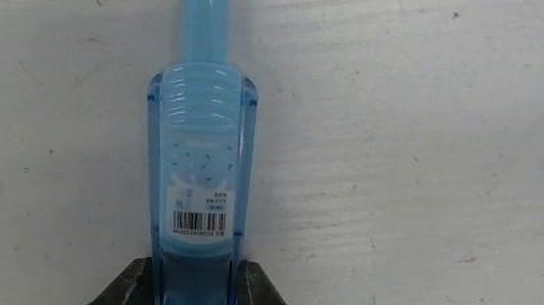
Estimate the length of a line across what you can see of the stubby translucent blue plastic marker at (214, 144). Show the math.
Real size ≈ 2.6 cm
Edge pixels: (150, 144), (252, 144)
Size in pixels = 252 − 150 = 102 px
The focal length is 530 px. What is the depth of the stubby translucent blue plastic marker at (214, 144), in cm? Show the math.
Distance = focal length × real size ÷ size in pixels = 530 × 2.6 ÷ 102 = 13.5 cm
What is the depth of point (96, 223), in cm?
14.6
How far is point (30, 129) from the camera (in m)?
0.137
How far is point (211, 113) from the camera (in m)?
0.124
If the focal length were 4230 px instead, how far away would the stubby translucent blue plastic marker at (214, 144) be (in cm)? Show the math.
Distance = focal length × real size ÷ size in pixels = 4230 × 2.6 ÷ 102 = 107.8 cm
